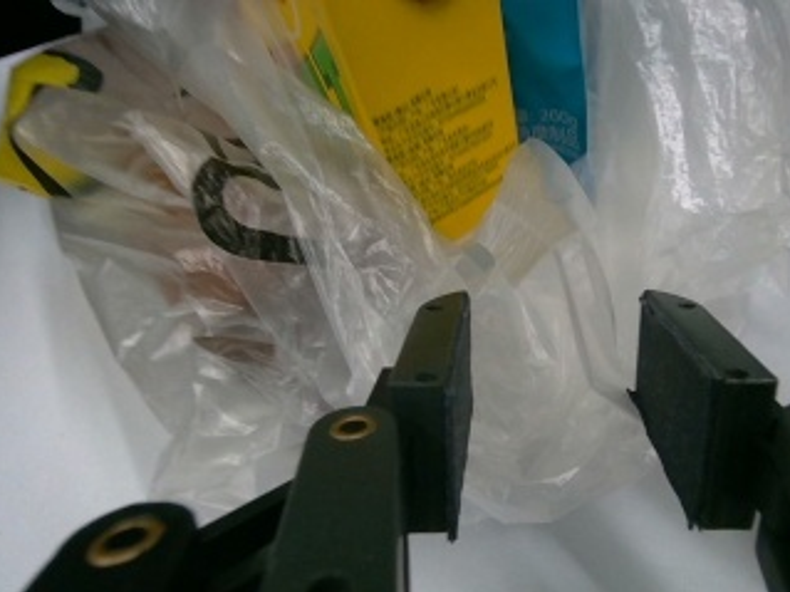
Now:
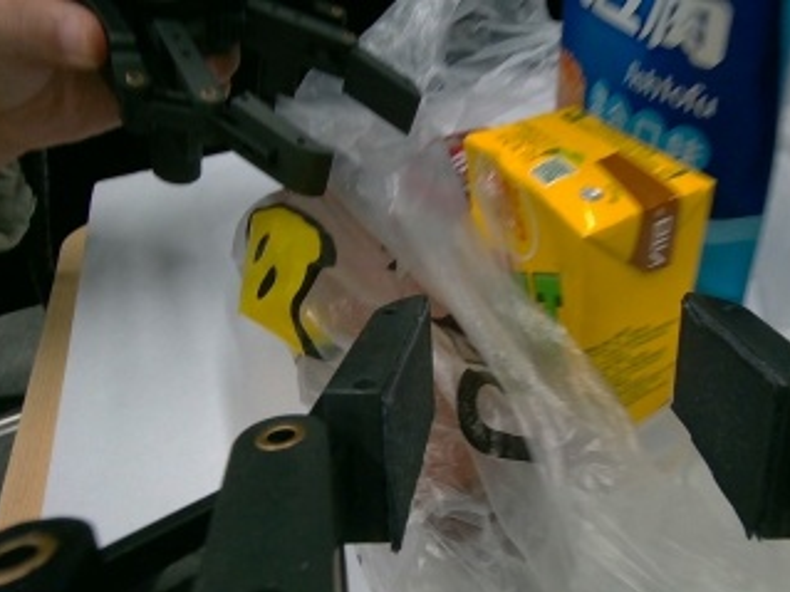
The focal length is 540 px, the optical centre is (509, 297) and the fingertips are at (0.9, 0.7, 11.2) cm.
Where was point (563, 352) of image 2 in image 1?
[352, 148]
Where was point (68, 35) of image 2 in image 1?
out of view
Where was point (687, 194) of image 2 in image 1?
out of view
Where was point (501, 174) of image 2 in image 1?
out of view
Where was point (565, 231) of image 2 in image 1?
out of view
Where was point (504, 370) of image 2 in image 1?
[282, 164]
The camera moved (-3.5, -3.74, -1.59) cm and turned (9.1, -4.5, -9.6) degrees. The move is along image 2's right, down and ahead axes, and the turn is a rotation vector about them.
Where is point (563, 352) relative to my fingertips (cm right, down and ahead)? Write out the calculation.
In image 1: (352, 148)
Lens distortion: small
Corrected for the turn = (352, 148) rotated by (-9.1, 4.5, 9.6) degrees = (420, 219)
Parallax in x = 420 - 563 = -143 px
Pixels from centre = 420 - 509 = -89 px
Depth = (focal length * move right - pixels from centre * move ahead) / parallax = (540 * (-3.5) - (-89) * (-1.59)) / (-143) = (-1890 - 141.51) / (-143) = -2031.51 / (-143) = 14.2 cm
Right of the camera = (x - centre x) * depth / focal length = (563 - 509) * 14.2 / 540 = 1.4 cm
Down from the camera = (y - centre y) * depth / focal length = (352 - 297) * 14.2 / 540 = 1.4 cm
Offset = (right, down, depth) - fingertips = (1.4, 1.4, 14.2) - (0.9, 0.7, 11.2) = (0.5, 0.7, 3.0) cm
Between the fingers? no
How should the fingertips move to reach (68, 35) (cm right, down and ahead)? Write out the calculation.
In image 1: out of view, so can't triangulate
Depth by eye ≈ 19.8 cm
Right of the camera ≈ -16.3 cm
Down from the camera ≈ -9.7 cm
Offset = (right, down, depth) - fingertips = (-16.3, -9.7, 19.8) - (0.9, 0.7, 11.2) = (-17.2, -10.4, 8.6) cm
Between the fingers? no
